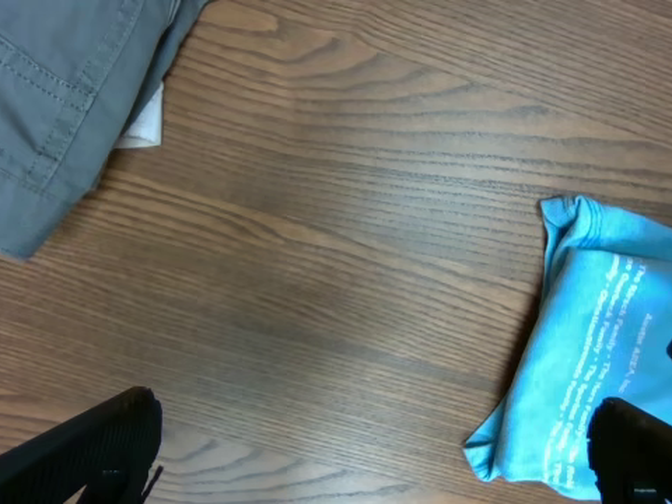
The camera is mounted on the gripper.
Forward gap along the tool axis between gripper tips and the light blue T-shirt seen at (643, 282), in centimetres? 18.2
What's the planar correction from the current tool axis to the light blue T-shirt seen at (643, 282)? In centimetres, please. 17.0 right, 7.2 down
